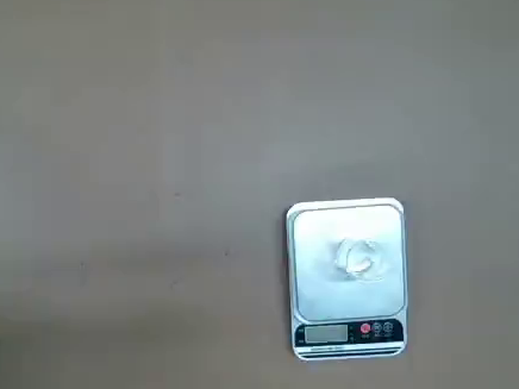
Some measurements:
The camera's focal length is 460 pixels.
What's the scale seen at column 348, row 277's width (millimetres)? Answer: 142 mm
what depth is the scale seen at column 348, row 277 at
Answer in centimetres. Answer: 56.8 cm
